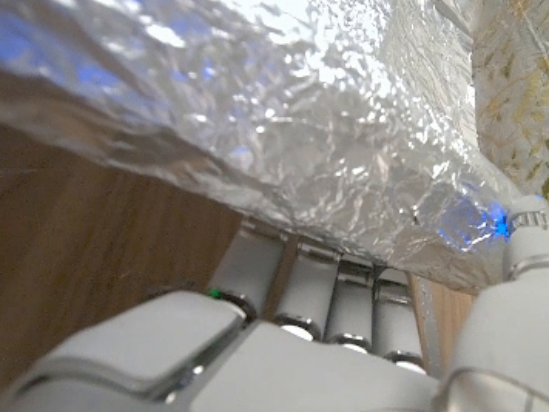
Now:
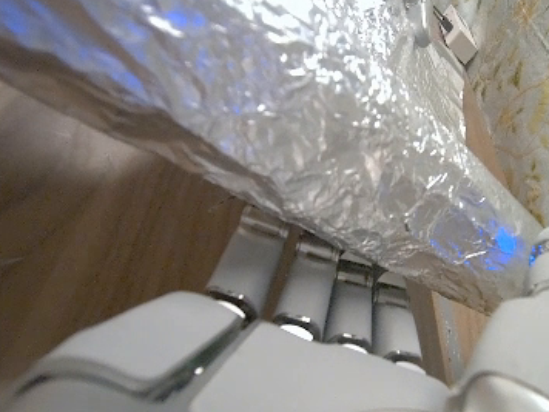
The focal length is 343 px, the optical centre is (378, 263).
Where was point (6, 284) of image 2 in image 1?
[13, 193]
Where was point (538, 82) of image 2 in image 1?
[526, 74]
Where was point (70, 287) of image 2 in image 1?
[70, 204]
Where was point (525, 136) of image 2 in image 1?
[509, 126]
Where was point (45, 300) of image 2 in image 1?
[48, 212]
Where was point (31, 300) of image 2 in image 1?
[36, 210]
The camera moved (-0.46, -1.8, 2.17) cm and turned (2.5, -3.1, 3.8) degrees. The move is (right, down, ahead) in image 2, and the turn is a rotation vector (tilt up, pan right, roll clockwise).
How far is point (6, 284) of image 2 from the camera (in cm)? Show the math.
Match in image 1: (13, 193)
Lens distortion: small, but non-square pixels can throw off triangulation
Depth ≈ 13.0 cm
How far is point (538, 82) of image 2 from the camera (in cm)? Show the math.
Match in image 1: (526, 74)
Lens distortion: small, but non-square pixels can throw off triangulation
Depth ≈ 60.0 cm
